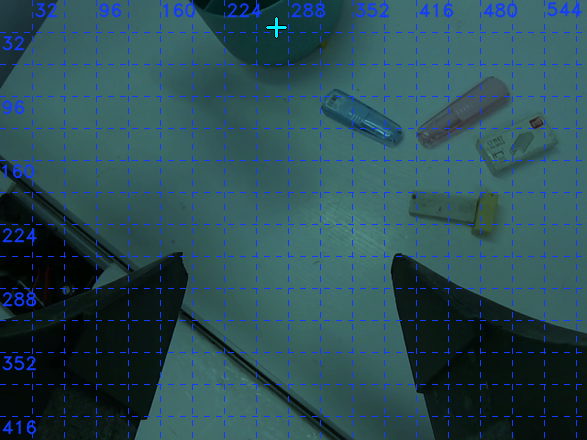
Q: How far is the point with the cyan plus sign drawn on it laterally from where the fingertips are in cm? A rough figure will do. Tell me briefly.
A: 2 centimetres left, approximately.
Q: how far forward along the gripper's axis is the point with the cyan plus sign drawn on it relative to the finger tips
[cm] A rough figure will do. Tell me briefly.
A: 26 centimetres.
